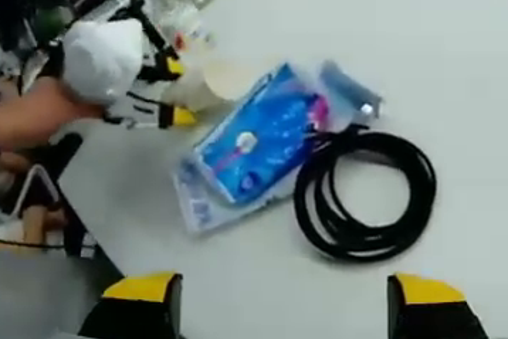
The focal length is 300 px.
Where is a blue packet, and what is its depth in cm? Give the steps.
Location: (260, 142)
Edge pixels: (216, 189), (311, 90)
Size in pixels = sqrt((311 - 216)^2 + (189 - 90)^2) = 137 px
Actual size ≈ 13.1 cm
Depth = focal length * actual size / size in pixels = 300 * 13.1 / 137 = 28.7 cm
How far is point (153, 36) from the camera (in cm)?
73.6
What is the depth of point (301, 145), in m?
0.271
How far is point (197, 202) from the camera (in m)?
0.276
